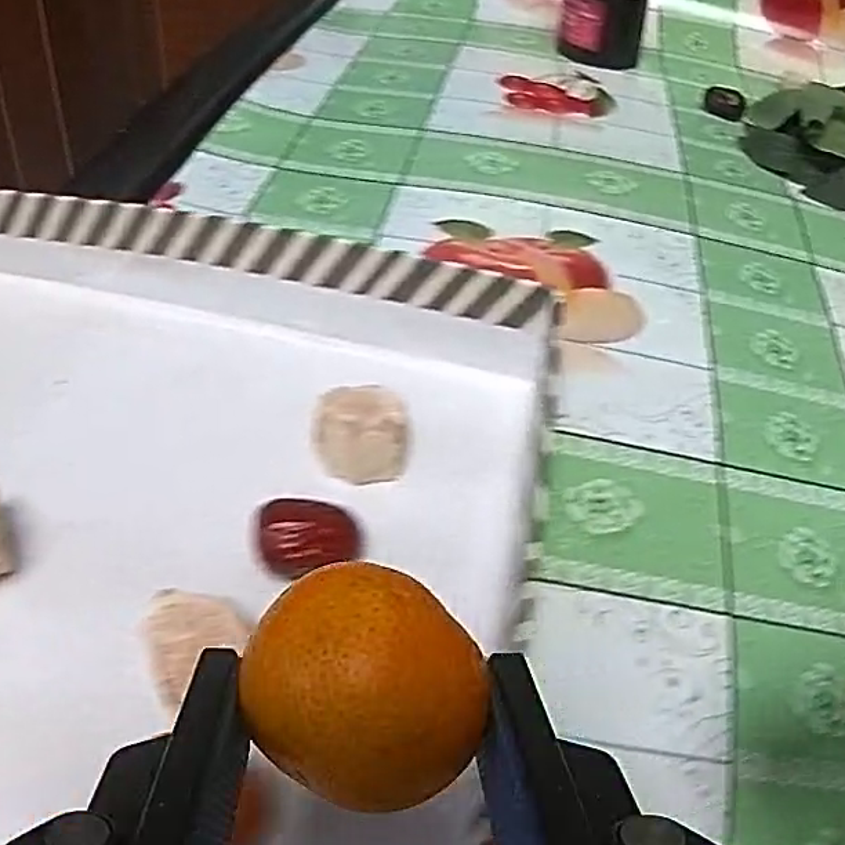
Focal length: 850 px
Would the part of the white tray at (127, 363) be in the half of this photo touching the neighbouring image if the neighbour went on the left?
Yes

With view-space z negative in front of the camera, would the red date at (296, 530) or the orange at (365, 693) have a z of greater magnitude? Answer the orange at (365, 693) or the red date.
The red date

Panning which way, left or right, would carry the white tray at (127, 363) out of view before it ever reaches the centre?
Right

